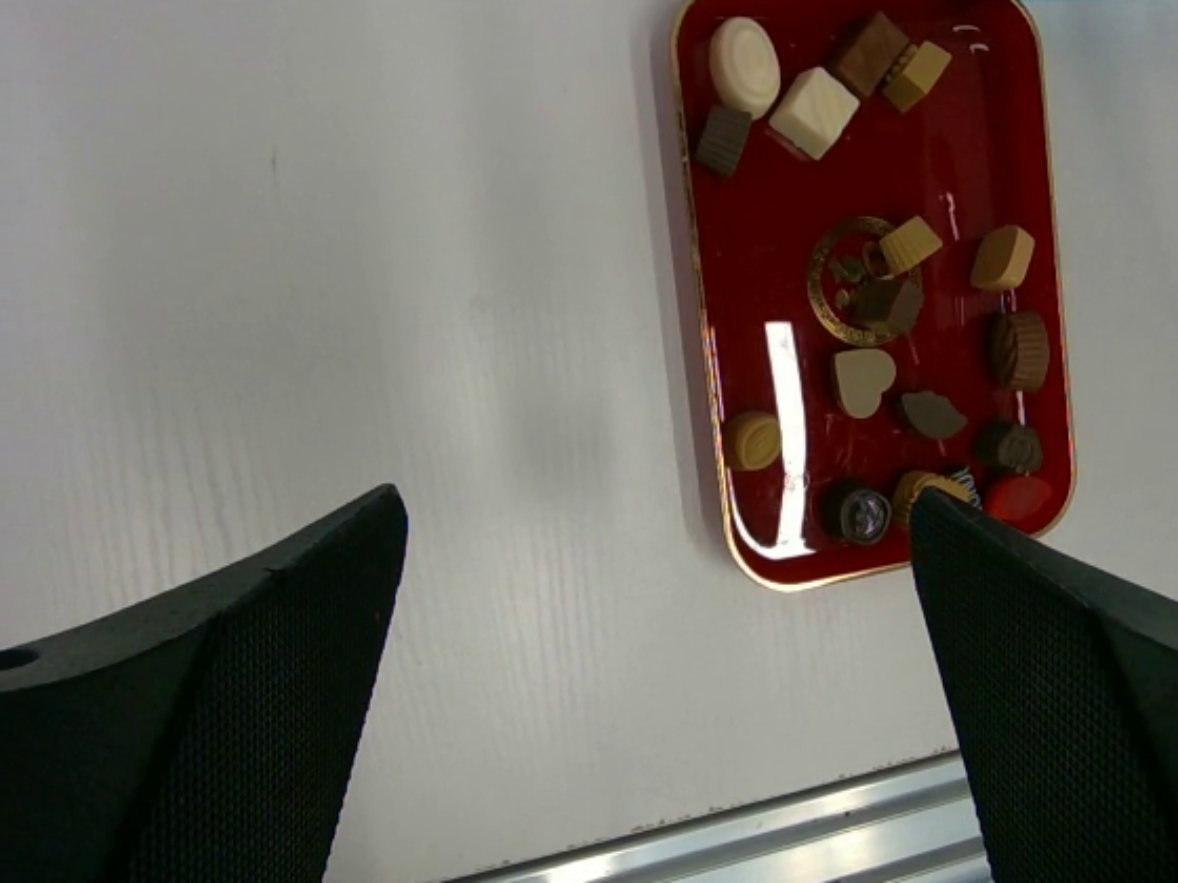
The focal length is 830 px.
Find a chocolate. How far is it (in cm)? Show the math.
Pixel: (726, 127)
Edge pixels: (711, 172), (733, 111)
Apparent size = sqrt((733 - 711)^2 + (172 - 111)^2) = 65 px
Real size: about 2.5 cm
Depth = focal length * real size / apparent size = 830 * 2.5 / 65 = 31.9 cm
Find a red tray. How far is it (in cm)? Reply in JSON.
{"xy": [964, 162], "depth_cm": 36.1}
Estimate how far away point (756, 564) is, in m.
0.328
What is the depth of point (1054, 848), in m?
0.096
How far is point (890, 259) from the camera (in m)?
0.341
